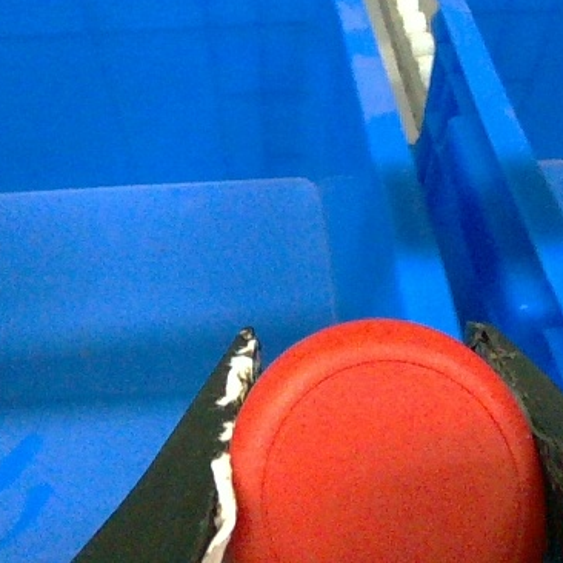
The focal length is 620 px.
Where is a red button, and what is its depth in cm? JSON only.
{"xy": [383, 446], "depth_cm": 6.8}
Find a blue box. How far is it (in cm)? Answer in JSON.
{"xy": [76, 177], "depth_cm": 41.8}
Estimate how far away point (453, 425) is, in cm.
6.9
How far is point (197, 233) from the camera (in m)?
0.408
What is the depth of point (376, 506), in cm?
6.5
